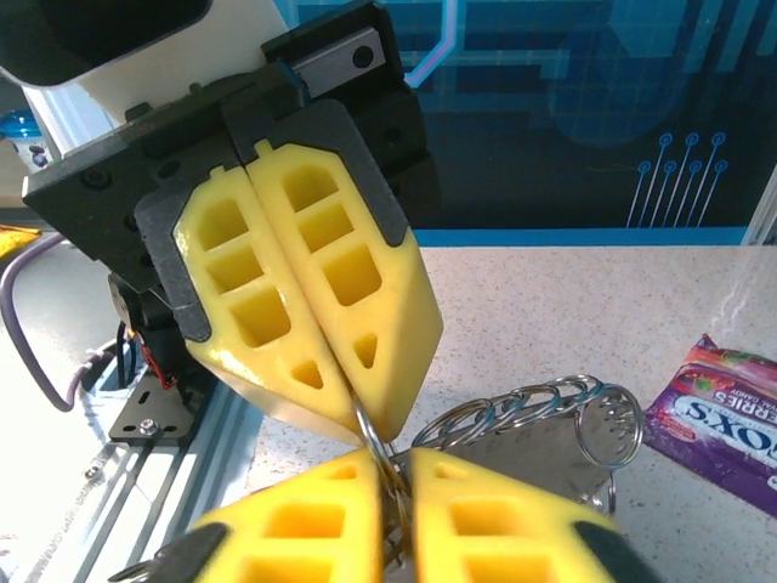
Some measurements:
Should the hand be moved left or right to match up with the packet at (719, 419)?
right
For this image, determine the depth of the packet at (719, 419). No need to be exact. Don't use digits.
thirty-eight centimetres
